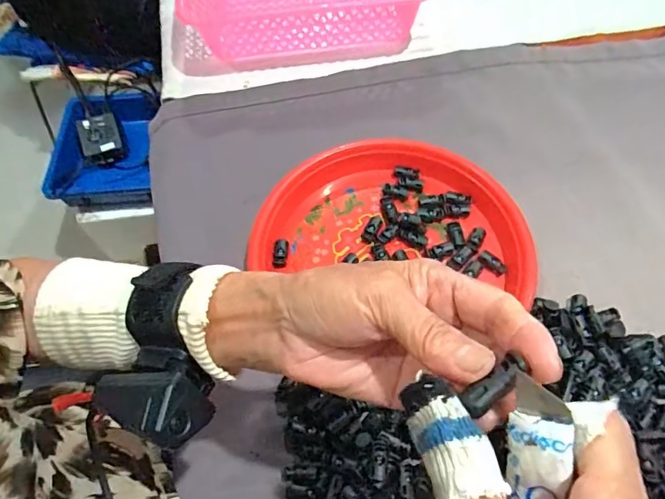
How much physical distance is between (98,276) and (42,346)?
0.054m

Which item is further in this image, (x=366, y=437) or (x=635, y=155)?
(x=635, y=155)

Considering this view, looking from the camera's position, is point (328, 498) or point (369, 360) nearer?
point (369, 360)

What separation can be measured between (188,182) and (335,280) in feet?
1.402

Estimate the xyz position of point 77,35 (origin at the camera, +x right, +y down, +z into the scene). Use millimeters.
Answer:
(-515, -431, 946)

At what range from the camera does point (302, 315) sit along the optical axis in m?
0.212

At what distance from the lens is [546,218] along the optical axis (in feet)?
1.566

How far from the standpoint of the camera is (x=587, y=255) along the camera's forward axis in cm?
45.5

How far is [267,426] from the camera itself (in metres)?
0.388

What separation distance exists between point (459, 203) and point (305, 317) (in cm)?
31.0

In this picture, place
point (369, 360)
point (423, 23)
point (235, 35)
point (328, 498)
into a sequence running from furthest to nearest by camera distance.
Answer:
point (423, 23), point (235, 35), point (328, 498), point (369, 360)

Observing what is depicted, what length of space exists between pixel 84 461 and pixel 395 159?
15.17 inches

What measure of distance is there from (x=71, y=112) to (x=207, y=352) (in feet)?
2.809

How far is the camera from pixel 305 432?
370 mm

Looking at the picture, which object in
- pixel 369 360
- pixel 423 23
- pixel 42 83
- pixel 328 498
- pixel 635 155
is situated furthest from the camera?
pixel 42 83

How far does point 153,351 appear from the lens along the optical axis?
0.255 metres

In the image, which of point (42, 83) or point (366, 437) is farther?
point (42, 83)

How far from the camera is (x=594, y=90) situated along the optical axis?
55.4 cm

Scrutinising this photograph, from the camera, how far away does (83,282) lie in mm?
290

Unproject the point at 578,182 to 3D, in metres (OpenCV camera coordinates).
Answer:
(0.259, -0.071, 0.494)

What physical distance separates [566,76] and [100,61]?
0.919 metres

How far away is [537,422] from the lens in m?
0.159

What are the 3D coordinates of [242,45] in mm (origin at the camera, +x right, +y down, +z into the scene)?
(-114, -256, 588)
